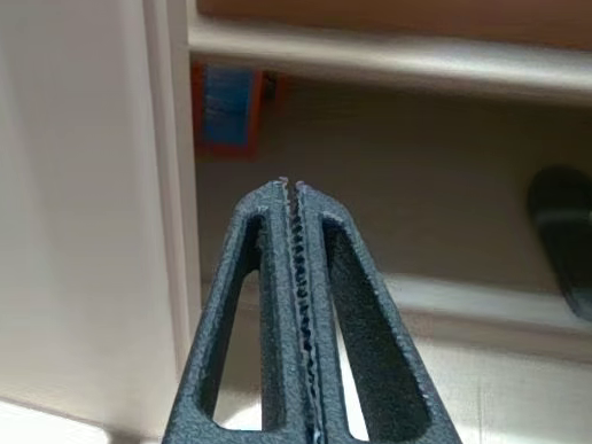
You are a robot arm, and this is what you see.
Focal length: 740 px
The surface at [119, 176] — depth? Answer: Approximately 60.1 cm.
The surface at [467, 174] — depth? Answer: Approximately 117.9 cm.
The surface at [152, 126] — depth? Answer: Approximately 56.2 cm.
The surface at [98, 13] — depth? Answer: Approximately 49.9 cm.
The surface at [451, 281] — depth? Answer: Approximately 103.6 cm.
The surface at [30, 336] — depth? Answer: Approximately 79.8 cm.
